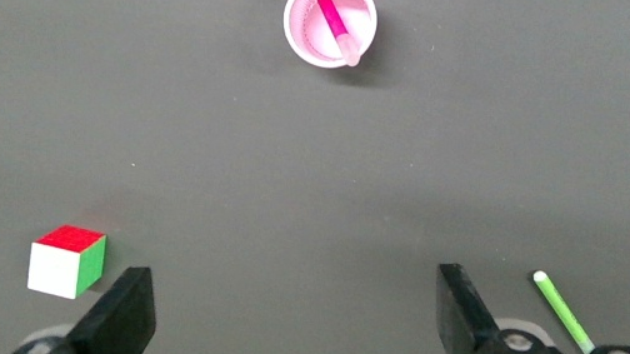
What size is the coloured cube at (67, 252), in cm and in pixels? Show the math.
Real size ≈ 8.7 cm
Endpoints: (61, 295), (71, 225)
Size in the image = √((71 - 61)² + (295 - 225)²) = 71 px
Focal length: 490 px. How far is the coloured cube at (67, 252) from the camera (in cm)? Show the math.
Distance = focal length · real size / size in the image = 490 · 8.7 / 71 = 60.0 cm
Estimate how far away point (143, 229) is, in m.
0.619
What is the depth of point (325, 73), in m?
0.569
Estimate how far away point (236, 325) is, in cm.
62.3
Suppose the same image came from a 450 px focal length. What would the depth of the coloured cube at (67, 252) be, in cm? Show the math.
Distance = focal length · real size / size in the image = 450 · 8.7 / 71 = 55.1 cm
